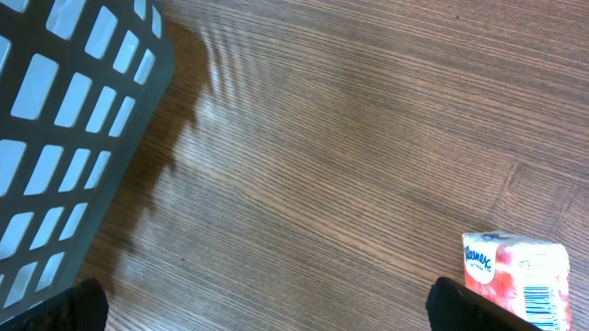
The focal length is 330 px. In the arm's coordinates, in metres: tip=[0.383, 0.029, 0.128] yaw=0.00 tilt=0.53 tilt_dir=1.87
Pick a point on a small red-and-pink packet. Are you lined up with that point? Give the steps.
Small red-and-pink packet: at (516, 265)
Going straight down, the gripper lands at: (300, 239)
Error right in the image ≈ 0.112 m
Error up in the image ≈ -0.003 m
Image right, in the arm's axes = (cos(yaw), sin(yaw)) = (cos(0.00), sin(0.00)) = (1.000, 0.000)
Image up, in the arm's axes = (-sin(yaw), cos(yaw)) = (0.000, 1.000)
Move = error right × image right + error up × image up = 0.112 × (1.000, 0.000) + (-0.003) × (0.000, 1.000) = (0.112, -0.003) m
Target = tip + move = (0.383, 0.029) + (0.112, -0.003) = (0.495, 0.026) m
Distance to move = √(0.112² + (-0.003)²) = 0.112 m
Lined up (within 0.02 m)? 0.112 ≥ 0.02, so no
